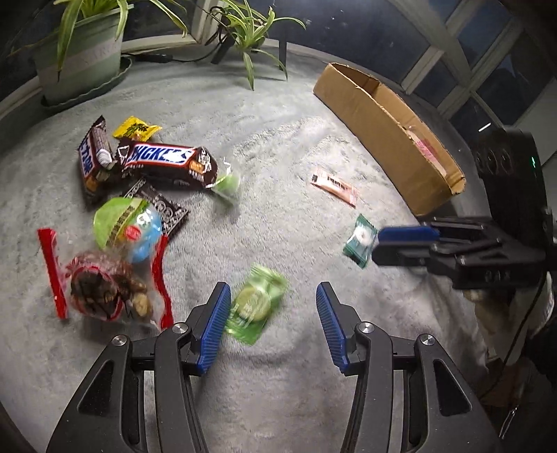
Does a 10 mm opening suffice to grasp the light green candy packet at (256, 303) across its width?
no

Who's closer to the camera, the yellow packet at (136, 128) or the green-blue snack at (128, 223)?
the green-blue snack

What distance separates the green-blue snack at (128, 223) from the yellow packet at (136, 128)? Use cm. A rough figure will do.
10 cm

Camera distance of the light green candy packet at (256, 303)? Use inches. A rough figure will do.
5 in

